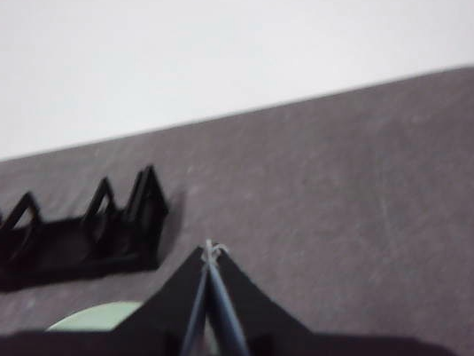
Does the green plate @ (95, 319) lie on the left-hand or right-hand side of the gripper?
Left.
Vertical misalignment, gripper frame, to the green plate @ (95, 319): how much and which way?
Down by 199 millimeters.
Distance the end effector must still advance to draw level with the green plate @ (95, 319)?
Roughly 202 millimeters.
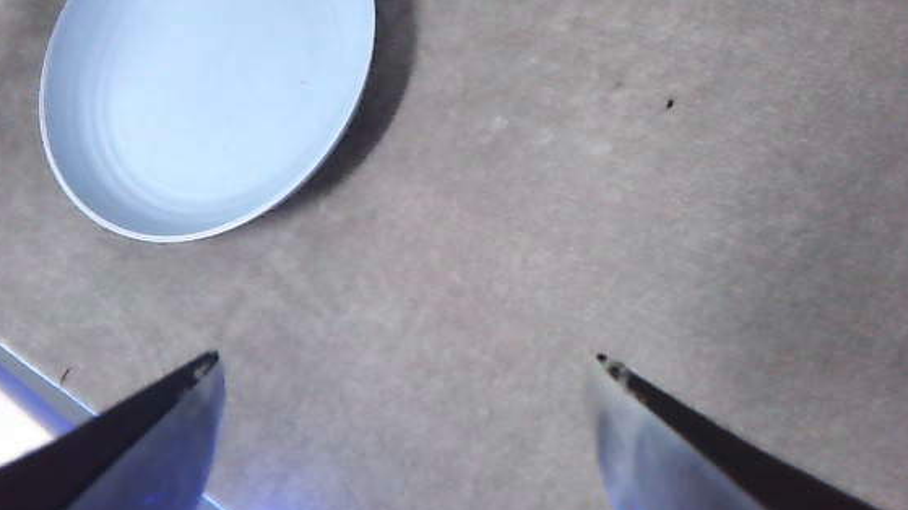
Does the blue plate @ (210, 54) lie on the left-hand or right-hand side of the gripper?
Left.
Vertical misalignment, gripper frame, to the blue plate @ (210, 54): how much and which way?
Up by 17 millimeters.
Distance the end effector must still advance to draw level with the blue plate @ (210, 54)?
Roughly 295 millimeters.
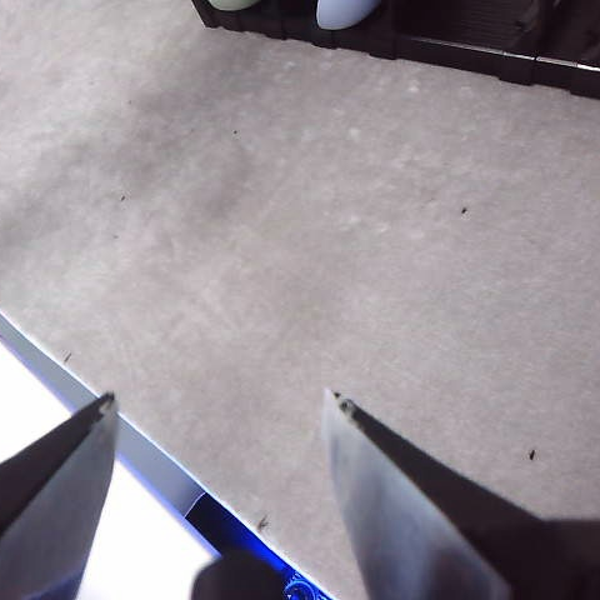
Does the rack @ (470, 39) lie on the left-hand or right-hand side of the gripper?
Right.
Vertical misalignment, gripper frame, to the rack @ (470, 39): how much and which way?
Up by 100 millimeters.
Distance the end effector must still advance to draw level with the rack @ (470, 39)?
Roughly 351 millimeters.
